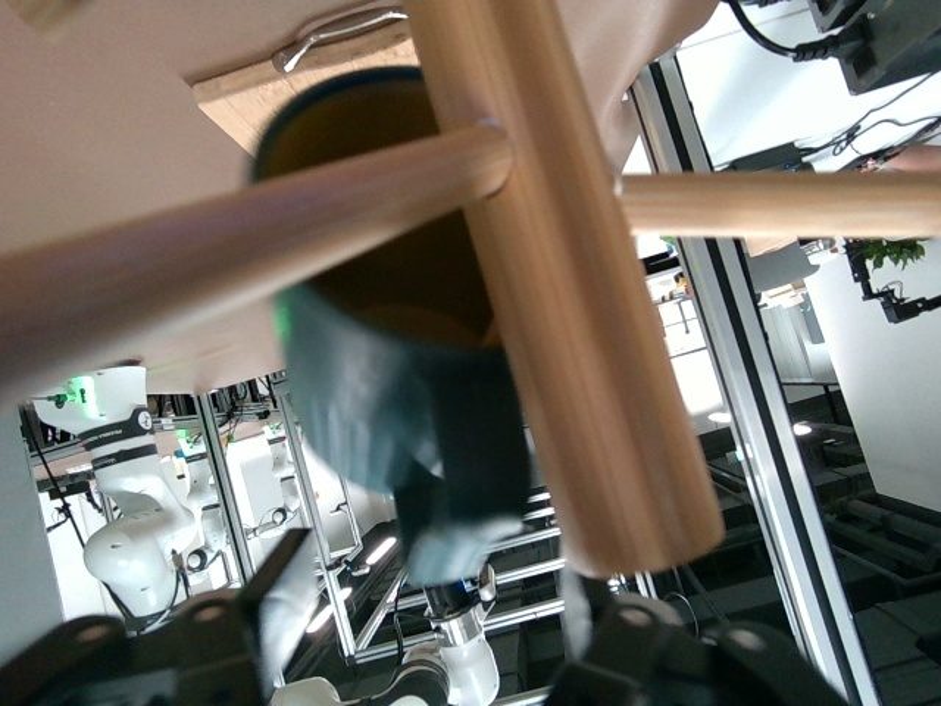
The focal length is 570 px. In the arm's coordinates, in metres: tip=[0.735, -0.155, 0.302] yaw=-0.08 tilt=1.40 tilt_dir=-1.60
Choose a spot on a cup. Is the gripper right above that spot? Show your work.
Cup: at (399, 414)
Going straight down, the gripper lands: above the picture
Error right in the picture ≈ 0.008 m
Error up in the picture ≈ 0.051 m (measured in the arm's xy plane; from this camera angle, the point appears below the landing spot)
Picture right, in the arm's axes = (cos(yaw), sin(yaw)) = (cos(-0.08), sin(-0.08)) = (0.997, -0.080)
Picture up, in the arm's axes = (-sin(yaw), cos(yaw)) = (0.080, 0.997)
Move = error right × picture right + error up × picture up = 0.008 × (0.997, -0.080) + 0.051 × (0.080, 0.997) = (0.012, 0.050) m
Goal = tip + move = (0.735, -0.155) + (0.012, 0.050) = (0.747, -0.105) m
Distance to move = √(0.012² + 0.050²) = 0.051 m
Lined up (within 0.02 m)? 0.051 ≥ 0.02, so no
